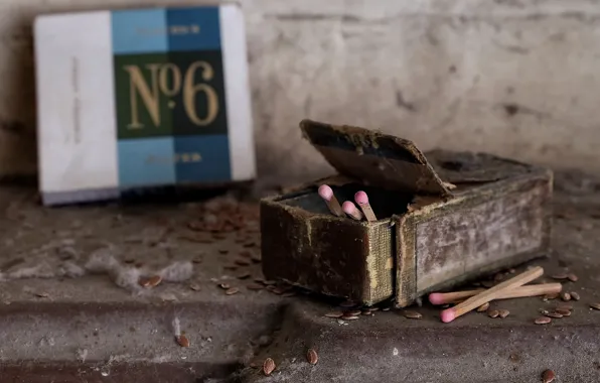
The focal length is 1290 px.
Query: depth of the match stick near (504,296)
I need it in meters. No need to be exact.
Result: Roughly 0.26 metres.
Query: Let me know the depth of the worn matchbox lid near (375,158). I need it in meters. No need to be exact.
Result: Roughly 0.26 metres.
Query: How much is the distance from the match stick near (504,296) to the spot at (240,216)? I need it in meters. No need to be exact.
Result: I'd say 0.08 metres.
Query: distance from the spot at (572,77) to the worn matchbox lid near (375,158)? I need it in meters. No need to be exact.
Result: My estimate is 0.09 metres.
